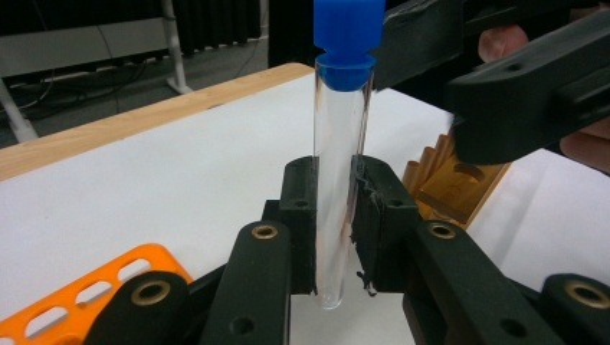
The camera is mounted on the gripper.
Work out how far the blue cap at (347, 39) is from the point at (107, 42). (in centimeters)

About 174.9 centimeters

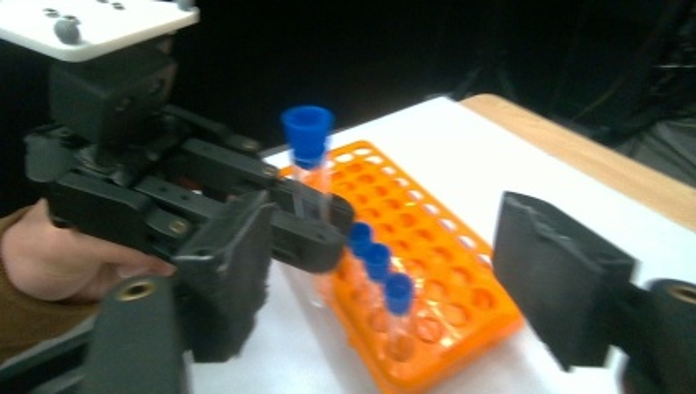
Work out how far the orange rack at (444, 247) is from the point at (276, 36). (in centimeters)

About 89.3 centimeters

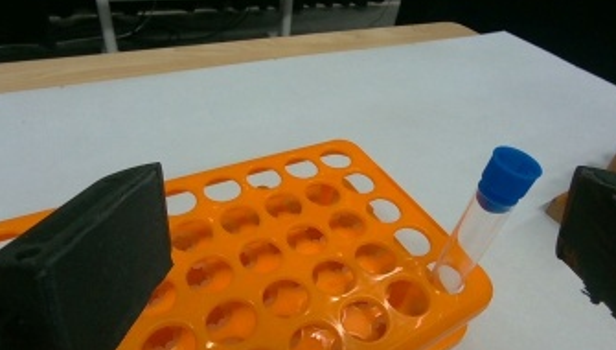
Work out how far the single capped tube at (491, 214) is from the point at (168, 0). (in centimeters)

About 216.4 centimeters

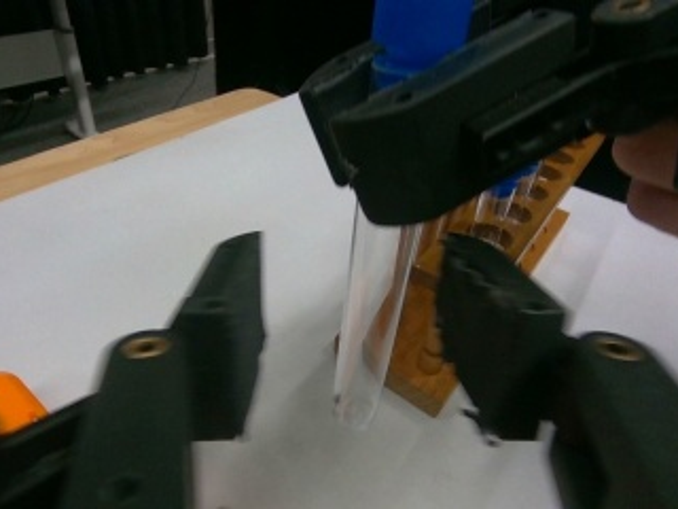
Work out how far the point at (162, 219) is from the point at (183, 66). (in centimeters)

About 235.5 centimeters

